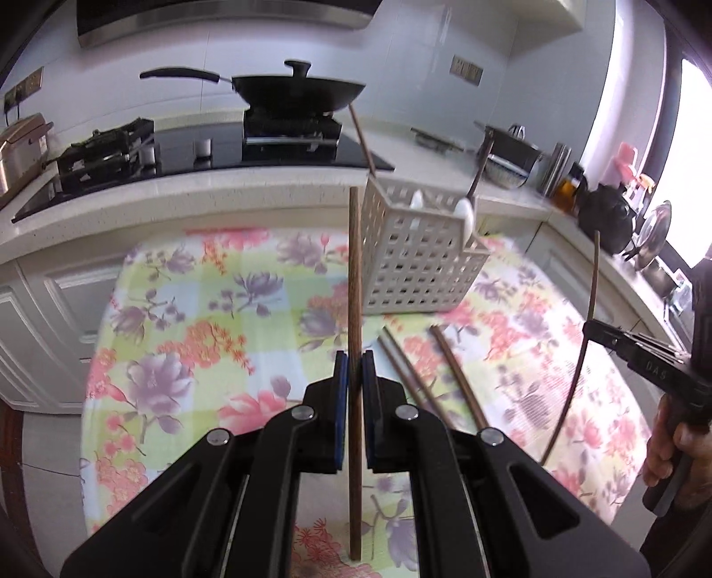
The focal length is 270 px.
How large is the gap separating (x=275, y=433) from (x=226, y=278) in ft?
0.997

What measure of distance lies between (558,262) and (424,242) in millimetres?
708

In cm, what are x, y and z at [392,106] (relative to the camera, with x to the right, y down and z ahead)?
(14.4, -70.4, 86.2)

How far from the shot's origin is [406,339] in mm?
316

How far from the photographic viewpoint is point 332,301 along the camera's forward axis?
0.340 meters

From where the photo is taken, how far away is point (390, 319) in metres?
0.335

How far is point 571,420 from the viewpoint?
10.11 inches

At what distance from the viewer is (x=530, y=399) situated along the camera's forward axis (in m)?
0.278

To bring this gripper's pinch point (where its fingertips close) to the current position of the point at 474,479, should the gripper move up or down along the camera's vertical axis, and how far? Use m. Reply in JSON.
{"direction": "down", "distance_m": 0.019}

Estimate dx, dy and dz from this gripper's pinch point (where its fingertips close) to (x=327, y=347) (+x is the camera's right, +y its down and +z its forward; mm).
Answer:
(-29, 23, 159)

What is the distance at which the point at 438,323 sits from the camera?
346mm

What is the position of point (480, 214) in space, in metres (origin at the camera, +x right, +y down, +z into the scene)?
(0.295, -0.182, 0.577)

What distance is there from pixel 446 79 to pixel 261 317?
1.135 metres

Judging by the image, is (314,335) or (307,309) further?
(307,309)

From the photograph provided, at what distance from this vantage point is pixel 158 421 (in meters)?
0.183

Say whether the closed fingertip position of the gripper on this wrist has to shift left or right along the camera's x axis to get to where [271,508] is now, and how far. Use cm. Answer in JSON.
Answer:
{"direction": "left", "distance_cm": 1.8}

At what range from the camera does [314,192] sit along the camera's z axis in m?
0.376

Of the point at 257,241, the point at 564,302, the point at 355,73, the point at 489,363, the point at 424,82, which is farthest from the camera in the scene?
the point at 424,82

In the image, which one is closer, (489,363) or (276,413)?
(276,413)

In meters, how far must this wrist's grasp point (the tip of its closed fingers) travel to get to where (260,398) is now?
0.146

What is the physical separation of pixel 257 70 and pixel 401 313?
848mm

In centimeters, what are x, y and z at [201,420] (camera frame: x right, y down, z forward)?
(-13.7, 11.4, 19.8)

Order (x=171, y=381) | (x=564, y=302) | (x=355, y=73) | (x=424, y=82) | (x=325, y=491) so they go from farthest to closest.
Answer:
(x=424, y=82)
(x=355, y=73)
(x=564, y=302)
(x=171, y=381)
(x=325, y=491)

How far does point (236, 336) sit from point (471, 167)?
81.8cm

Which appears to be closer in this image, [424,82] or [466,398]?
[466,398]

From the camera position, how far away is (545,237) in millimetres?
714

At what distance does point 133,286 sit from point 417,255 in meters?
0.366
